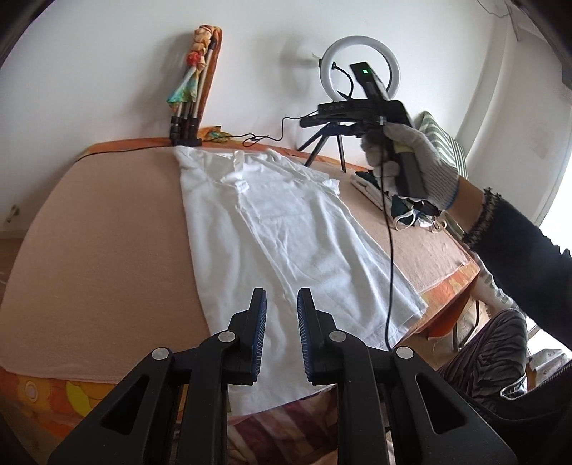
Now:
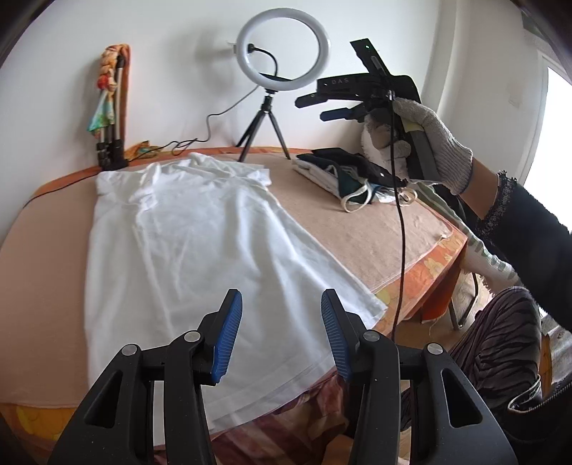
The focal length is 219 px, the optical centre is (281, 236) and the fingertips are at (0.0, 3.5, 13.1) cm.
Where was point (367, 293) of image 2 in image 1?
[416, 294]
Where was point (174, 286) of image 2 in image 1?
[288, 266]
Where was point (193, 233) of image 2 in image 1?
[289, 224]
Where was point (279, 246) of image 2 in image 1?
[359, 247]
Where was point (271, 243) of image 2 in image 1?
[354, 244]
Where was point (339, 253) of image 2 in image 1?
[396, 261]
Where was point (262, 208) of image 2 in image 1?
[340, 213]
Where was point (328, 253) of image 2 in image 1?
[390, 260]
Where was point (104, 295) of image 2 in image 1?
[215, 266]
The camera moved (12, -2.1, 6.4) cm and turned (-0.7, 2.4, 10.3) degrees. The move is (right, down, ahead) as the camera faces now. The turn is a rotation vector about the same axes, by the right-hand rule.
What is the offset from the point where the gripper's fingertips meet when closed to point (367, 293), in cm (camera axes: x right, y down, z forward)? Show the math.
Match in image 1: (416, 294)
Lens distortion: too large to triangulate
Depth by eye ≈ 26.3 cm
Right of the camera ≈ 11.3 cm
Down from the camera ≈ 7.5 cm
From the fingertips = (right, down, depth) - fingertips = (11.3, 7.5, 26.3) - (0.0, 3.5, 13.1) = (11.3, 4.0, 13.2) cm
Between the fingers? no
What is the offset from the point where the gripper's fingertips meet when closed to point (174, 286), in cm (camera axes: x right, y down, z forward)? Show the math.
Match in image 1: (288, 266)
Lens distortion: too large to triangulate
Depth by eye ≈ 21.8 cm
Right of the camera ≈ -11.8 cm
Down from the camera ≈ 5.6 cm
From the fingertips = (right, down, depth) - fingertips = (-11.8, 5.6, 21.8) - (0.0, 3.5, 13.1) = (-11.8, 2.1, 8.7) cm
Between the fingers? no
